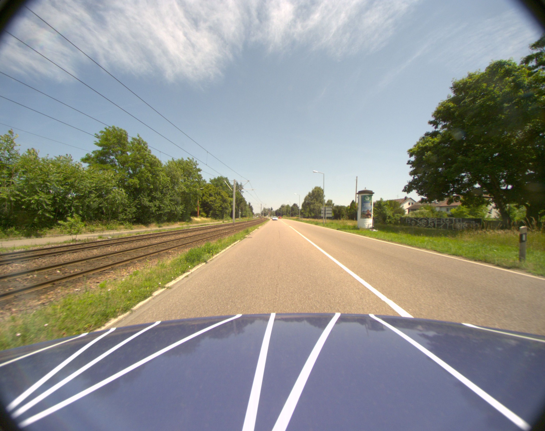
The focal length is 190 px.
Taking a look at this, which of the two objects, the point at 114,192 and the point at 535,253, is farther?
the point at 114,192

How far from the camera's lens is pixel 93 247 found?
10.2 meters

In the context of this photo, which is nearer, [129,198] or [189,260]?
[189,260]

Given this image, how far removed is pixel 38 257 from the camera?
761 cm

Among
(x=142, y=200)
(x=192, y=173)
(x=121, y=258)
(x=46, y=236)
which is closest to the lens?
(x=121, y=258)

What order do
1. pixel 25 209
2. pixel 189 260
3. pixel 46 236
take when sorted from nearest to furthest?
pixel 189 260 < pixel 25 209 < pixel 46 236

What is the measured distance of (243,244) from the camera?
38.1 feet

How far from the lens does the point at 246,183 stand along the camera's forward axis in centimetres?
3051

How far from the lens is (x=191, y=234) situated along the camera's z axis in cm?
1709

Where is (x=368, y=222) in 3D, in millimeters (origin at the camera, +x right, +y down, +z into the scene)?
(9499, 498, 19188)

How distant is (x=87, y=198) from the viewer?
18.2 m

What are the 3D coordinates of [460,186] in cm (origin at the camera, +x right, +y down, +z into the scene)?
(1853, -310, 1900)

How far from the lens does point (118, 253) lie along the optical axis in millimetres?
8551

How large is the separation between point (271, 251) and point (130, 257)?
594 centimetres

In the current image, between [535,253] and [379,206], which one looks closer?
[535,253]

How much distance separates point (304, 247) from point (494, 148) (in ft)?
59.3

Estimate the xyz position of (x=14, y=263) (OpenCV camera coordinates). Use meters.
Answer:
(-8.36, 1.48, 6.17)

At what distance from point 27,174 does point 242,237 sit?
17.2m

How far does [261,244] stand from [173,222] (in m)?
24.8

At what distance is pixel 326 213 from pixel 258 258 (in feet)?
95.4

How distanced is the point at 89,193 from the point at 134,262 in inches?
710

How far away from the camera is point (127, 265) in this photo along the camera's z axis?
20.9 feet

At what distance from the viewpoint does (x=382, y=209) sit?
3611 cm
